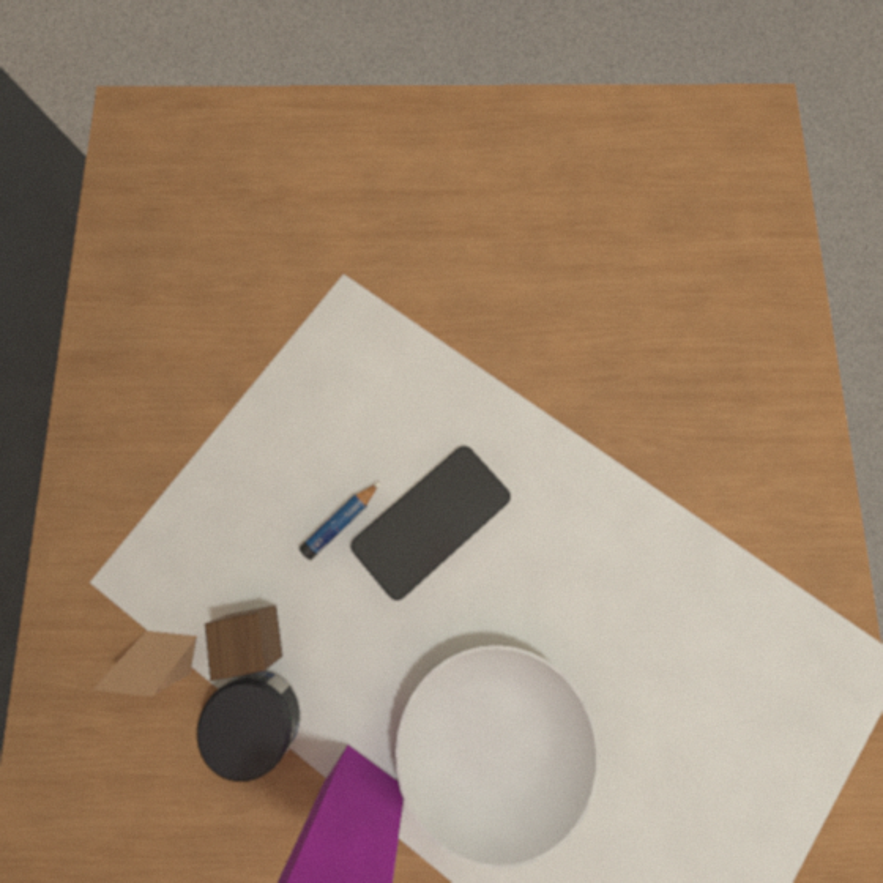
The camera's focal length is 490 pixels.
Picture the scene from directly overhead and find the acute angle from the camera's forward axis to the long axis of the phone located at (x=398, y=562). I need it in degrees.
49
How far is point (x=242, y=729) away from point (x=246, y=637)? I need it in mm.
81
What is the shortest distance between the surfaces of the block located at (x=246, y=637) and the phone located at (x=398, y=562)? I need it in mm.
90
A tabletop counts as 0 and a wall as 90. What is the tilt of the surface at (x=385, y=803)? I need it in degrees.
90
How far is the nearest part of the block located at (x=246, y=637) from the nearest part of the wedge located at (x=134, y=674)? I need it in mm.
31
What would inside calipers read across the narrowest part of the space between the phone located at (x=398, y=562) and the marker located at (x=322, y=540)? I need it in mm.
13
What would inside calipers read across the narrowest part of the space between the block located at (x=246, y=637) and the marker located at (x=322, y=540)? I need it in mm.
54
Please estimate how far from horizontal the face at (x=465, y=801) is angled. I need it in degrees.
32
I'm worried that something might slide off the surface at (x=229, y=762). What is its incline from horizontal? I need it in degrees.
0
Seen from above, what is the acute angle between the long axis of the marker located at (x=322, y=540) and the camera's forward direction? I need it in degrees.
46
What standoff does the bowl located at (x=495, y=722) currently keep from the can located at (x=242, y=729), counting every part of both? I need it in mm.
95
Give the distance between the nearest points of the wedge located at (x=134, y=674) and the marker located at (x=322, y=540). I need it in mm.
129
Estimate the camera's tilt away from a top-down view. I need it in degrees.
10
